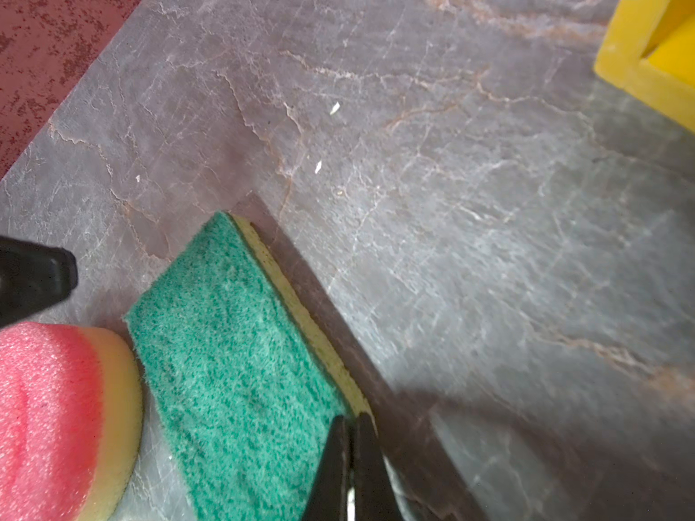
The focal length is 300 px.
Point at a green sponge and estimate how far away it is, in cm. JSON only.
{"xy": [250, 402], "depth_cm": 11.1}
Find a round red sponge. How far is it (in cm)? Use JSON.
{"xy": [23, 449], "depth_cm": 12.5}
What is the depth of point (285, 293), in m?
0.12
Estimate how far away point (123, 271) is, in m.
0.18
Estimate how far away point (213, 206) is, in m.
0.17
